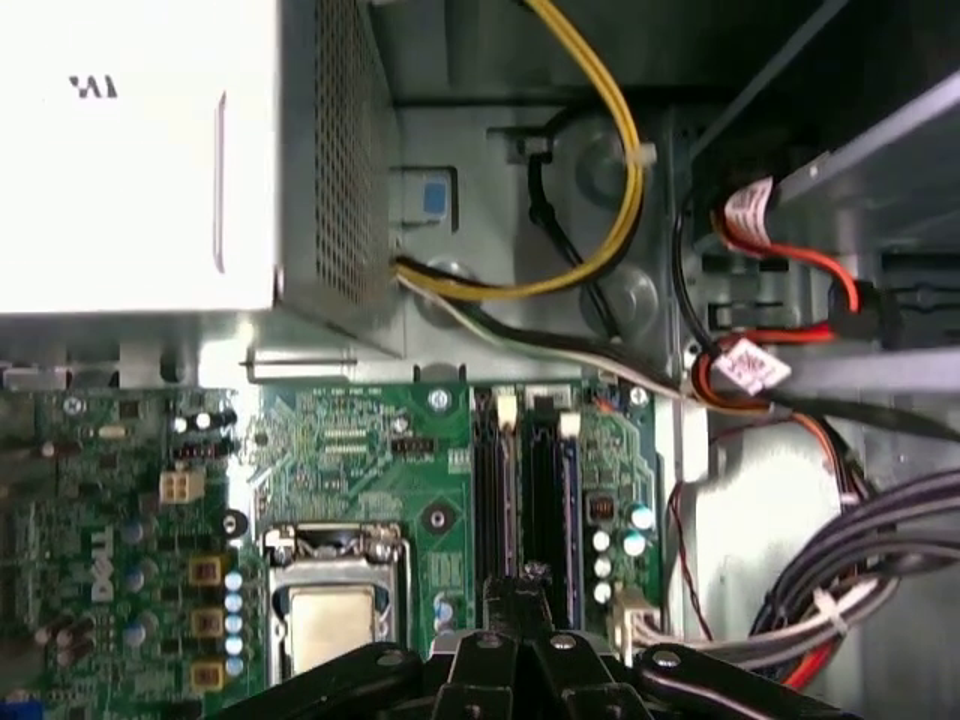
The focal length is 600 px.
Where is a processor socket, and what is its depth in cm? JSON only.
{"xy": [338, 578], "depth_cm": 20.8}
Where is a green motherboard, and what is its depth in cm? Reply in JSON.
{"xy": [191, 531], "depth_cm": 21.3}
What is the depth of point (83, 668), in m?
0.211
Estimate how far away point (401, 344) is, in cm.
21.6
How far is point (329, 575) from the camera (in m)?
0.208
